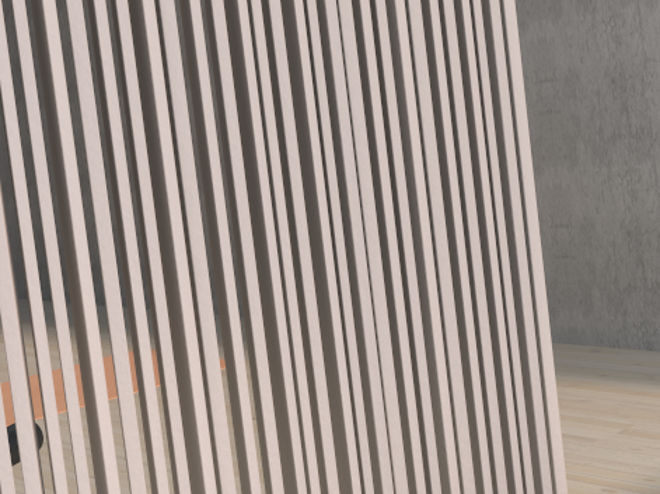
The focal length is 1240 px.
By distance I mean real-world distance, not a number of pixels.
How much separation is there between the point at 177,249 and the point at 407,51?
1.38 feet

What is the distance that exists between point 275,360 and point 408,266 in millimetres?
222

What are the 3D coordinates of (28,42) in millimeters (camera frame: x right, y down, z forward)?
(-296, -201, 1195)

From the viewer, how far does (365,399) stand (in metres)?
1.53

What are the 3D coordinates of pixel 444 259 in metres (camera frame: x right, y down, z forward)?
(0.14, 0.02, 1.59)

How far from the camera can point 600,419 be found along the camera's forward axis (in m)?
3.42

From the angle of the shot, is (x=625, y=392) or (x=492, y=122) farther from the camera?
(x=625, y=392)

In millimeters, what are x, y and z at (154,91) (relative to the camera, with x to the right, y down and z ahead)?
(-185, -164, 1297)

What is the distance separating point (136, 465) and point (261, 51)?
0.48 metres

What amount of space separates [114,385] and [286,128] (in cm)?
326

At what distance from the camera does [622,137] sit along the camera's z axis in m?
4.13

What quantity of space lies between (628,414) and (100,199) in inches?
97.0

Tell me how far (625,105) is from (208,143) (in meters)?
2.97

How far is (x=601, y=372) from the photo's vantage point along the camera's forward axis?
3.95m

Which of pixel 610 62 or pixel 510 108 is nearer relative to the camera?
pixel 510 108

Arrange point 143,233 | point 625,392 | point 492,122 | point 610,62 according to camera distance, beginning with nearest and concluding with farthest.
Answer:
point 143,233, point 492,122, point 625,392, point 610,62

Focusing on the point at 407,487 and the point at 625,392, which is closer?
the point at 407,487

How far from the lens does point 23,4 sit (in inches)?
46.9

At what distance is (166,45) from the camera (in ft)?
4.30

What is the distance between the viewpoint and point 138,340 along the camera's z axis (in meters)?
1.29

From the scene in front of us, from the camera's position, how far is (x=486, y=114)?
64.8 inches

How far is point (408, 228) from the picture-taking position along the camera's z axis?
1.55m

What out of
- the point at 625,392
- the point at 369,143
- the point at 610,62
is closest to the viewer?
the point at 369,143
